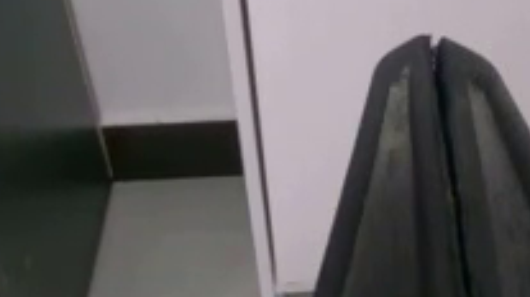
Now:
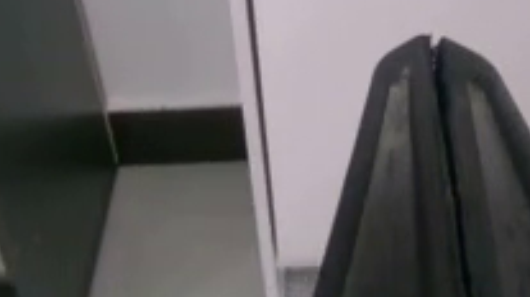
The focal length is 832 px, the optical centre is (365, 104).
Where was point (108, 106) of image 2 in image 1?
[102, 120]
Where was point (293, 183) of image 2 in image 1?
[292, 207]
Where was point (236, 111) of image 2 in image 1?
[232, 124]
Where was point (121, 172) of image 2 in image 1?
[116, 188]
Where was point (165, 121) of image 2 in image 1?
[159, 136]
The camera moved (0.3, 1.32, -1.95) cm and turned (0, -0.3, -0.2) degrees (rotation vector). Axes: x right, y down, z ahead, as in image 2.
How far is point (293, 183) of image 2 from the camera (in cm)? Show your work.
In image 1: (292, 207)
Lens distortion: small
Without the rotation = (292, 207) rotated by (0, 0.3, 0.2) degrees = (296, 207)
Disparity in y = 207 - 183 = 24 px
Pixels from centre = 207 - 104 = 103 px
Depth = (focal length * move down - pixels from centre * move ahead) / disparity = (832 * 1.32 - 103 * (-1.95)) / 24 = (1098.24 - (-200.85)) / 24 = 1299.09 / 24 = 54.1 cm
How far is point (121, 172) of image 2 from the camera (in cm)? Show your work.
In image 1: (116, 188)
Lens distortion: small
Without the rotation = (116, 188) rotated by (0, 0.3, 0.2) degrees = (120, 187)
Disparity in y = 187 - 172 = 15 px
Pixels from centre = 187 - 104 = 83 px
Depth = (focal length * move down - pixels from centre * move ahead) / disparity = (832 * 1.32 - 83 * (-1.95)) / 15 = (1098.24 - (-161.85)) / 15 = 1260.09 / 15 = 84.0 cm
